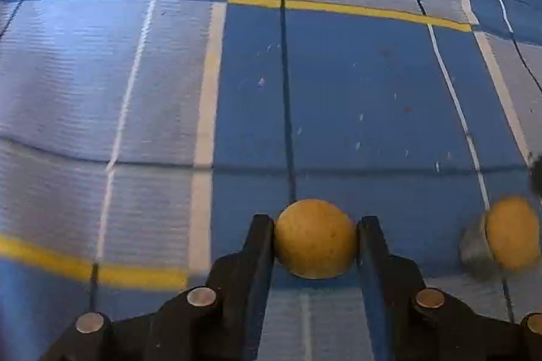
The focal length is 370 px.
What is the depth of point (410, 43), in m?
0.22
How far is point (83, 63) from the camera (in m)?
0.16
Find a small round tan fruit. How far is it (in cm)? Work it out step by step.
Pixel: (315, 247)
Opposite edges: (315, 198), (315, 280)
Apparent size = 280 - 198 = 82 px
Physical size ≈ 2.6 cm
Distance = focal length * physical size / apparent size = 370 * 2.6 / 82 = 11.7 cm
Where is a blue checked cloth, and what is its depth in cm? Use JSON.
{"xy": [317, 82], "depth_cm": 18.8}
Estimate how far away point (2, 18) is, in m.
0.16
